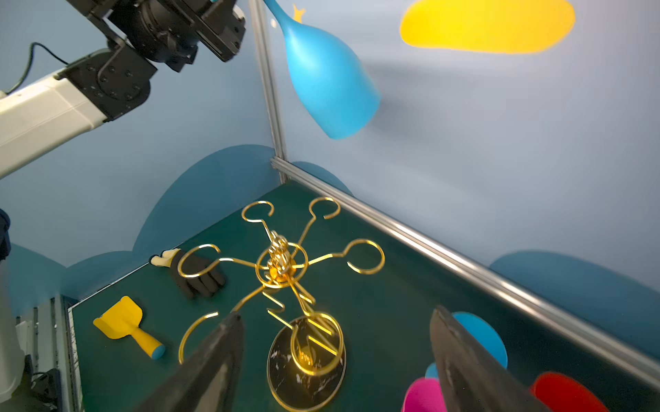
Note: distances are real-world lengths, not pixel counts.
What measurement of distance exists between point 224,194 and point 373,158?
1.879ft

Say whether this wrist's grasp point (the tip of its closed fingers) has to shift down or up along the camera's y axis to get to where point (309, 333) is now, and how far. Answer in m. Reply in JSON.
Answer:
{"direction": "down", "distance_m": 0.236}

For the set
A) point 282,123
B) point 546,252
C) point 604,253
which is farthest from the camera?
point 282,123

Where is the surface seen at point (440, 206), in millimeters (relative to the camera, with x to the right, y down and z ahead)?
(270, 40, 576)

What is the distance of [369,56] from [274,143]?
20.89 inches

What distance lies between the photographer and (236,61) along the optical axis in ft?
2.421

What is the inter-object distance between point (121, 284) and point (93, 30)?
587 mm

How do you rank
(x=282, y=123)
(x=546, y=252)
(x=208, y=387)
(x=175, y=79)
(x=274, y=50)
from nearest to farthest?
1. (x=208, y=387)
2. (x=546, y=252)
3. (x=175, y=79)
4. (x=274, y=50)
5. (x=282, y=123)

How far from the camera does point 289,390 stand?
1.381 ft

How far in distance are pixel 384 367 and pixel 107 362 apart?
0.578 m

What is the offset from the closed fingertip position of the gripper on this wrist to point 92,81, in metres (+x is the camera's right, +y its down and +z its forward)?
(-0.273, -0.164, 0.169)

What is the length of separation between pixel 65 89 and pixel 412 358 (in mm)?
661

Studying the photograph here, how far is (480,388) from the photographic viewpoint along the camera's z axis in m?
0.064

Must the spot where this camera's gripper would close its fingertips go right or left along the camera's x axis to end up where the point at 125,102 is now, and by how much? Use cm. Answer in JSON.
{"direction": "left", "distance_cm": 25.3}

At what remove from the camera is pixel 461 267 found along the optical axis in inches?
21.86

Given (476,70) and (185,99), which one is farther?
(185,99)

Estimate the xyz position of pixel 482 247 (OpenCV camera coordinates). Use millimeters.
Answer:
(354, 131, 546)

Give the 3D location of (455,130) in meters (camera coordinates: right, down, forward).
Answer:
(0.256, -0.113, 0.480)

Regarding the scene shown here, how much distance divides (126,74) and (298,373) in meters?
0.518

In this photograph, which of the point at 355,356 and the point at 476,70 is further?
the point at 355,356

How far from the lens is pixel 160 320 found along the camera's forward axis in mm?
552

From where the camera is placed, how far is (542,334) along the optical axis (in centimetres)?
49.3

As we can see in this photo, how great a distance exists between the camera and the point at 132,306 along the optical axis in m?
0.568

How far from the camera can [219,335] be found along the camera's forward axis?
77 mm

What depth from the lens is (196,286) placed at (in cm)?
59.9

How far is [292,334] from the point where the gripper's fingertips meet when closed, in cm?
46.4

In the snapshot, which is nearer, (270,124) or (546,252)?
(546,252)
